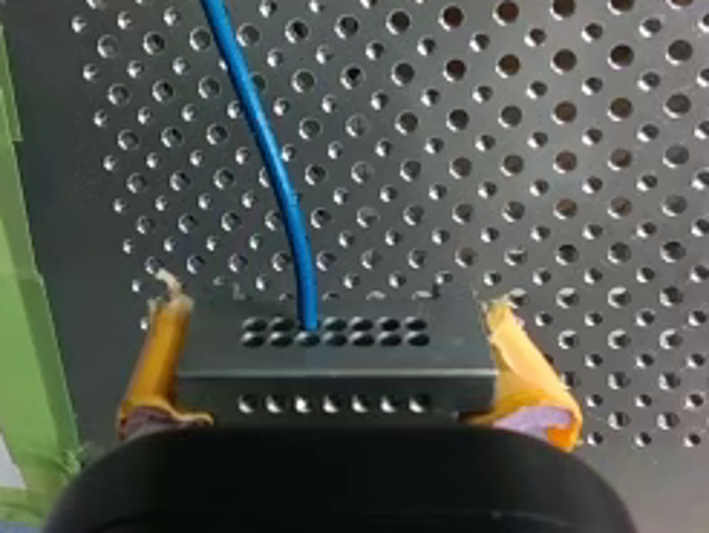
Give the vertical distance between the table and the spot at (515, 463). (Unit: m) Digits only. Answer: 0.266
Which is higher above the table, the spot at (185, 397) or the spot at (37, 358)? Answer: spot at (185, 397)
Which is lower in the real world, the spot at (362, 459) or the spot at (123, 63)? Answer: spot at (123, 63)
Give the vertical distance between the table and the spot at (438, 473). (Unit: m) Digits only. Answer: 0.269
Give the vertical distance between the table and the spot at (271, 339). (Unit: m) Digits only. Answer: 0.235
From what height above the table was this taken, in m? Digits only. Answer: 0.333
